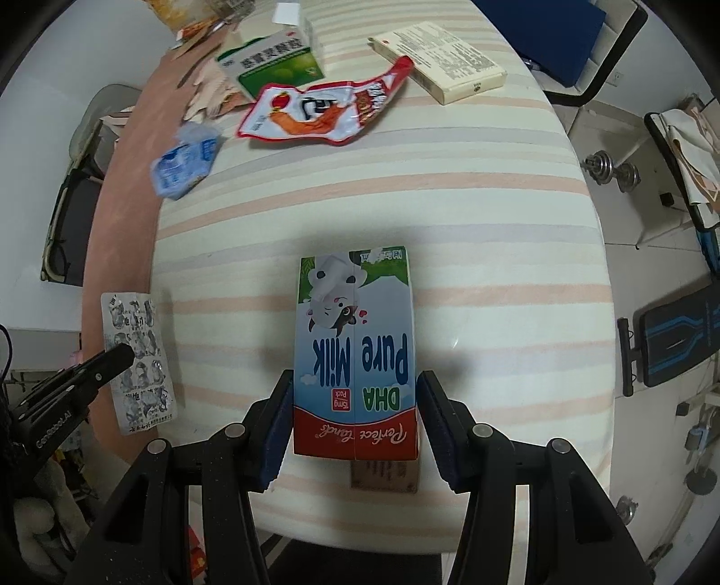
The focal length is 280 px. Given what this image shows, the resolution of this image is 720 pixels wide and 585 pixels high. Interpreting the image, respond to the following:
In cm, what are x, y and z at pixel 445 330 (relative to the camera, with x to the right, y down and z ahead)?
(5.6, 1.5, 17.0)

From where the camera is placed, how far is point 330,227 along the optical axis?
0.196m

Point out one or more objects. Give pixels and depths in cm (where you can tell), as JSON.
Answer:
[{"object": "blue-and-red milk carton", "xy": [355, 351], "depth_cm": 9.8}, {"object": "cream flat box", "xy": [441, 67]}]

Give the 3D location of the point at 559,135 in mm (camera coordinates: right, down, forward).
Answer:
(172, -146, 155)

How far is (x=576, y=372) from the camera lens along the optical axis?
0.143 m

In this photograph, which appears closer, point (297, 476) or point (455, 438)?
point (455, 438)

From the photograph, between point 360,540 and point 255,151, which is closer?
point 360,540

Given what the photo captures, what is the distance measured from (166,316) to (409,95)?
0.311 metres

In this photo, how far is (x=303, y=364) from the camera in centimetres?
10.2

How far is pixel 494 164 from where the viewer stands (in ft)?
0.554

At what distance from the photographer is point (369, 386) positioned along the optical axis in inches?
3.77

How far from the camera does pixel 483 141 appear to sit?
0.172m

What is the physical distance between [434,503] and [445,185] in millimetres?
230

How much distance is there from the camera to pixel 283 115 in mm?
205

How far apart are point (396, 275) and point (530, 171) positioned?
0.158 metres

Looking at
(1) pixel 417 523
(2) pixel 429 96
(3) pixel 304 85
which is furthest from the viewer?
(3) pixel 304 85

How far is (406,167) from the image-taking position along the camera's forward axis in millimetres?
186

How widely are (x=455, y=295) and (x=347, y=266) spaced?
9.2 cm
